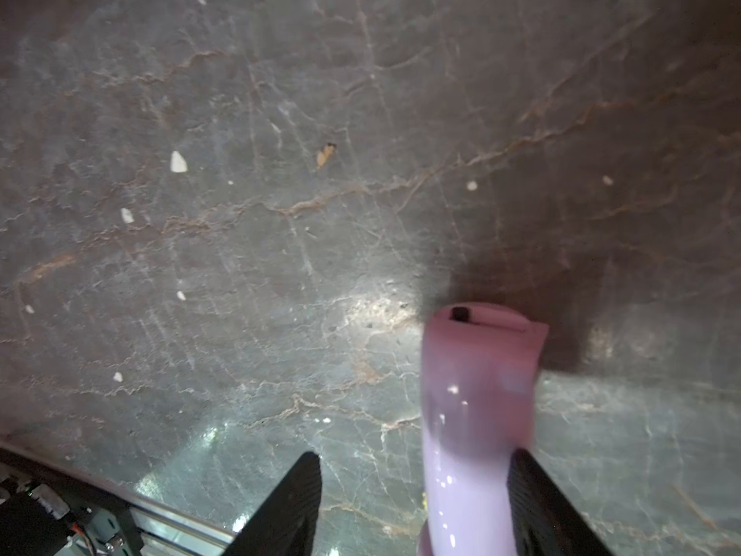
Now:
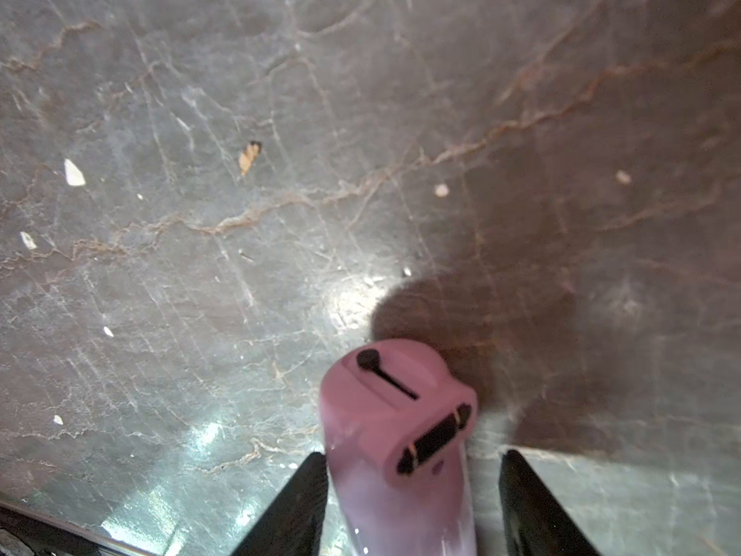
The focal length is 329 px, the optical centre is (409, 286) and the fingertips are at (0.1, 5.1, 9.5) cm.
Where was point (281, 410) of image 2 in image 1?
[323, 367]
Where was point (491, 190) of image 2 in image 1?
[509, 187]
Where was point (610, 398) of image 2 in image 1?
[597, 358]
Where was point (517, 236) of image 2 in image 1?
[528, 223]
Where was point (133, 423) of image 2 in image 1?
[188, 380]
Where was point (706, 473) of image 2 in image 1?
[674, 424]
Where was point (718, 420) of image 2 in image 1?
[682, 377]
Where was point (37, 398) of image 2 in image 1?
[103, 356]
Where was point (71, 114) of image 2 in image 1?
[186, 117]
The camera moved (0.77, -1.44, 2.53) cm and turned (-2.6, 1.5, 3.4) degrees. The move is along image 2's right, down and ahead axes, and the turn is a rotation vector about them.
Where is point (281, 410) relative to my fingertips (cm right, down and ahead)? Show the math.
In image 1: (323, 367)
Lens distortion: small
Corrected for the turn = (323, 367) rotated by (2.6, -1.5, -3.4) degrees = (319, 357)
Disparity in y = 357 - 410 = -53 px
Pixels from centre = 357 - 286 = 71 px
Depth = (focal length * move down - pixels from centre * move ahead) / disparity = (329 * (-1.44) - 71 * 2.53) / (-53) = (-473.76 - 179.63) / (-53) = -653.39 / (-53) = 12.3 cm
Right of the camera: about -4.8 cm
Down from the camera: about 4.3 cm
From the fingertips = (right, down, depth) - fingertips = (-4.8, 4.3, 12.3) - (0.1, 5.1, 9.5) = (-4.9, -0.8, 2.8) cm
Is that point where the fingertips would close? no
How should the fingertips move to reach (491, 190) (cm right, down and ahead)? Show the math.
In image 1: (509, 187)
Lens distortion: small
Corrected for the turn = (509, 187) rotated by (2.6, -1.5, -3.4) degrees = (495, 166)
Disparity in y = 166 - 190 = -24 px
Pixels from centre = 166 - 286 = -120 px
Depth = (focal length * move down - pixels from centre * move ahead) / disparity = (329 * (-1.44) - (-120) * 2.53) / (-24) = (-473.76 - (-303.6)) / (-24) = -170.16 / (-24) = 7.1 cm
Right of the camera: about 1.8 cm
Down from the camera: about -1.9 cm
From the fingertips = (right, down, depth) - fingertips = (1.8, -1.9, 7.1) - (0.1, 5.1, 9.5) = (1.7, -7.0, -2.4) cm
Is that point where the fingertips would close? no
